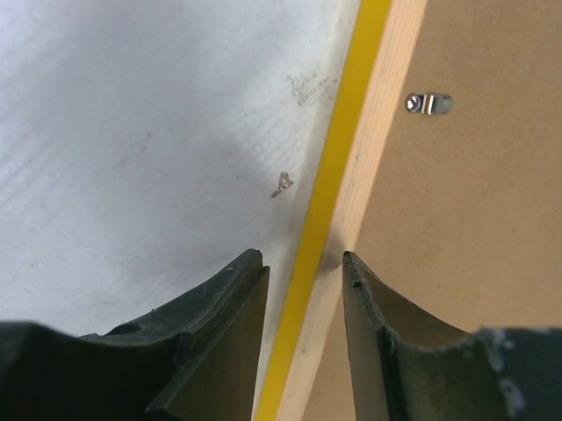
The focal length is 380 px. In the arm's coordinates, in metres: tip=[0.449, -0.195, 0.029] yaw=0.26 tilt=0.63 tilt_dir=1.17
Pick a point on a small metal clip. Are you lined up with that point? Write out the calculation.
Small metal clip: pixel (432, 104)
Going straight down, the gripper lands at: (287, 240)
Error right in the image ≈ 0.059 m
Error up in the image ≈ 0.055 m
Image right, in the arm's axes = (cos(yaw), sin(yaw)) = (cos(0.26), sin(0.26)) = (0.966, 0.257)
Image up, in the arm's axes = (-sin(yaw), cos(yaw)) = (-0.257, 0.966)
Move = error right × image right + error up × image up = 0.059 × (0.966, 0.257) + 0.055 × (-0.257, 0.966) = (0.043, 0.068) m
Goal = tip + move = (0.449, -0.195) + (0.043, 0.068) = (0.492, -0.127) m
Distance to move = √(0.043² + 0.068²) = 0.080 m
Lined up (within 0.02 m)? 0.080 ≥ 0.02, so no
